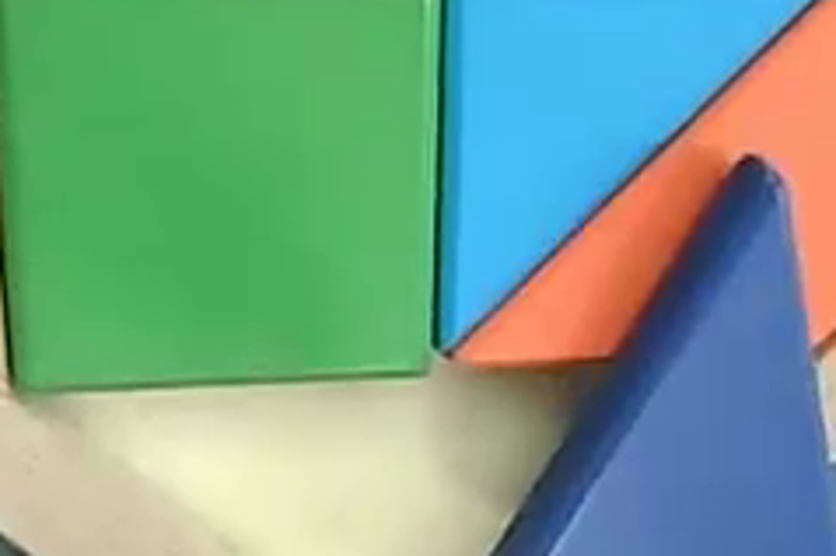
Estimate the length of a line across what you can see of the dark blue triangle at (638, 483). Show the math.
Real size: about 2.8 cm
Edges: (530, 499), (828, 456)
Apparent size = sqrt((828 - 530)^2 + (499 - 456)^2) = 301 px
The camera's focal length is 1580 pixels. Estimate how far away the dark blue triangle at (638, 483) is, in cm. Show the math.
Depth = focal length * real size / apparent size = 1580 * 2.8 / 301 = 14.7 cm
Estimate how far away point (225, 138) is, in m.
0.128
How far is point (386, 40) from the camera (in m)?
0.128
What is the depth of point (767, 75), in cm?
13.8
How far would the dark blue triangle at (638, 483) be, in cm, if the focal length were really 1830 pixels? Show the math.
Depth = focal length * real size / apparent size = 1830 * 2.8 / 301 = 17.0 cm
